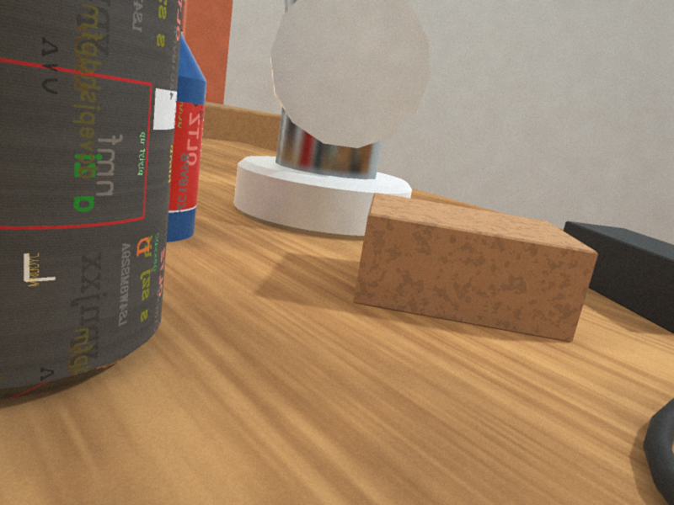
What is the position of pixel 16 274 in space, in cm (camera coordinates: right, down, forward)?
(-6.4, 0.4, 10.2)

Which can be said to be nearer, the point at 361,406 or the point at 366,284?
the point at 361,406

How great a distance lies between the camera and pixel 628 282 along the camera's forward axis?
0.856 feet

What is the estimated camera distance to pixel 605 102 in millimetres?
2357

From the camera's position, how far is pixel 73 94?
10.0 centimetres

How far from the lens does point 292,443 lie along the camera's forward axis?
11.4cm

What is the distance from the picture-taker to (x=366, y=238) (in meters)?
0.200

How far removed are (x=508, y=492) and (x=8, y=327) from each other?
0.110 metres

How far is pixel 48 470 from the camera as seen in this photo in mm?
95

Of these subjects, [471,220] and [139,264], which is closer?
[139,264]

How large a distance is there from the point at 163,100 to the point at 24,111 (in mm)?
33

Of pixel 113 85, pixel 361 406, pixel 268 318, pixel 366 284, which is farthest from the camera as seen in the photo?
pixel 366 284

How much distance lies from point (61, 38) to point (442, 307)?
156 millimetres

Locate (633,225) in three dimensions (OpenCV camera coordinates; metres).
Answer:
(1.393, -0.129, 2.406)

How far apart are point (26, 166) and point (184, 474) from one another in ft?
0.219

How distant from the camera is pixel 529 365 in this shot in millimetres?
175

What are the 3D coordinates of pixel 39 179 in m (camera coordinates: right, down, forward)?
(-0.058, -0.014, 0.100)

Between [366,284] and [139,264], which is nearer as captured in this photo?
[139,264]

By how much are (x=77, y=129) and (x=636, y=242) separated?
27.1 centimetres

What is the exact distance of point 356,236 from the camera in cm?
31.3

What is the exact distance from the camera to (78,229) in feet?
0.354

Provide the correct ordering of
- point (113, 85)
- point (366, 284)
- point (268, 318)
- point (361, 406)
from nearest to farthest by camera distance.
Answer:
point (113, 85) < point (361, 406) < point (268, 318) < point (366, 284)

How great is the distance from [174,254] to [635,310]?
226 mm
